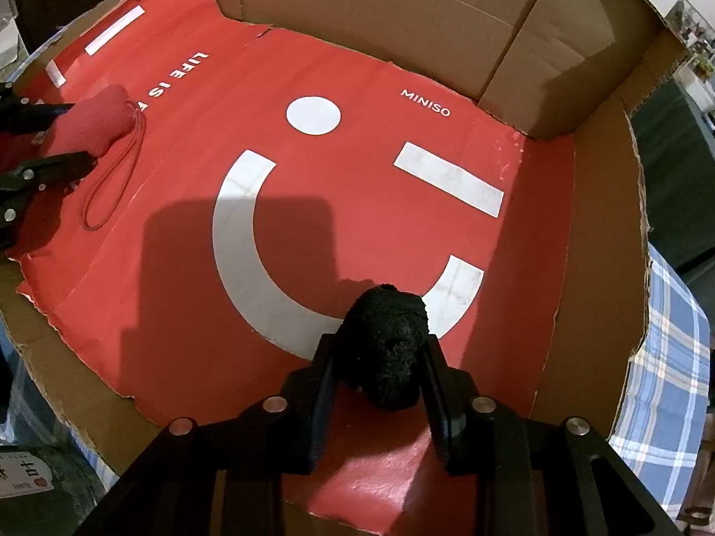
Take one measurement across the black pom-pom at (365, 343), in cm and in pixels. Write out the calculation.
Physical size ≈ 2.8 cm
Opposite edges: (335, 339), (417, 351)
Apparent size = √((417 − 335)² + (351 − 339)²) = 83 px
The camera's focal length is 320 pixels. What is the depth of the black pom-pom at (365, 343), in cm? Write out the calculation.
Distance from the camera = focal length × physical size ÷ apparent size = 320 × 2.8 ÷ 83 = 10.8 cm
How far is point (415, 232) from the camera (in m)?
0.154
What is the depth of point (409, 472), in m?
0.112
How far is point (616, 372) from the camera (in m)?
0.072
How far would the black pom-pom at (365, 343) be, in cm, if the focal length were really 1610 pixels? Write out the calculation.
Distance from the camera = focal length × physical size ÷ apparent size = 1610 × 2.8 ÷ 83 = 54.3 cm
